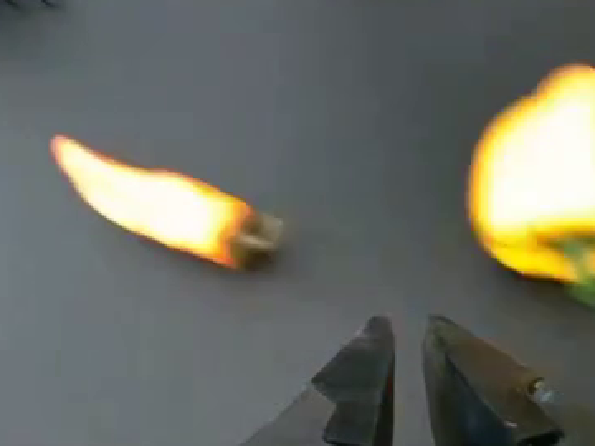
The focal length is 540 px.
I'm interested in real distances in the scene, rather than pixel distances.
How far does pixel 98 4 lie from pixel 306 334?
279 millimetres

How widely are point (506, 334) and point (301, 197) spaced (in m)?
0.124

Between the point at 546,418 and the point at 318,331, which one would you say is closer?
the point at 546,418

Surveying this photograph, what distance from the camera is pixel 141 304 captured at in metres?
0.283

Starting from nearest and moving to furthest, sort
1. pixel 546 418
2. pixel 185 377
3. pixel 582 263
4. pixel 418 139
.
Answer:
pixel 546 418, pixel 582 263, pixel 185 377, pixel 418 139

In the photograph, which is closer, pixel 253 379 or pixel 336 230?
pixel 253 379

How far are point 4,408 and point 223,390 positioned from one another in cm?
11.5

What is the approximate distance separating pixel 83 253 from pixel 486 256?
214 mm

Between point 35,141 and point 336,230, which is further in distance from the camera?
point 35,141

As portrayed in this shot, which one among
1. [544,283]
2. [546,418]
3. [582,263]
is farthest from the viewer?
[544,283]

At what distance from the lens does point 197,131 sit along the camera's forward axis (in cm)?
32.1

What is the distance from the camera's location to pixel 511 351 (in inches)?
8.91

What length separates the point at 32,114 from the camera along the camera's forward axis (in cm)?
35.9

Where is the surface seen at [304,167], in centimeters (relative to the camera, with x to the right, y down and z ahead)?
(0.5, -2.9, 29.3)

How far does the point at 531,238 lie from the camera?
18.5 cm

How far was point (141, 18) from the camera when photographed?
0.372 meters

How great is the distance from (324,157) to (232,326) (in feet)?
0.333

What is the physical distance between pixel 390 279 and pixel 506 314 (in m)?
0.056

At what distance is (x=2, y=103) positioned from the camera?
1.214ft

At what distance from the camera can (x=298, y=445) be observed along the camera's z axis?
0.058 meters

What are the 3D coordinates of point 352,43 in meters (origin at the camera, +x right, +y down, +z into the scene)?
(0.033, -0.105, 0.320)

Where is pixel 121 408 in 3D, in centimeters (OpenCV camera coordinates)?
(-8.4, 9.0, 26.2)

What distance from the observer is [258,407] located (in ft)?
0.804
